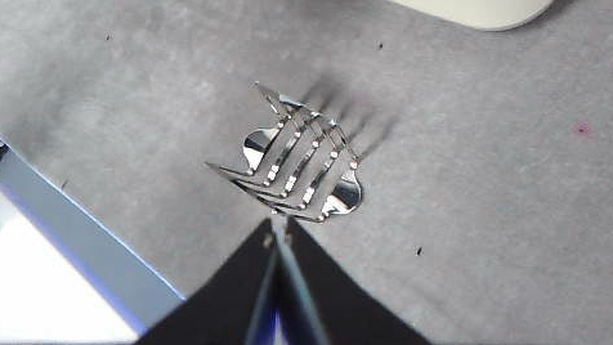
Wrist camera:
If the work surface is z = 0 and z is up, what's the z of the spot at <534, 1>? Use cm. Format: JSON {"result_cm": 3.8}
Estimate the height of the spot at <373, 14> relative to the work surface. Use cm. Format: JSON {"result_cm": 0.0}
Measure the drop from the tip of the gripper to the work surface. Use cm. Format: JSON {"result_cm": 29.6}
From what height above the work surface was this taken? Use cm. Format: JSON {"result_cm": 41.0}
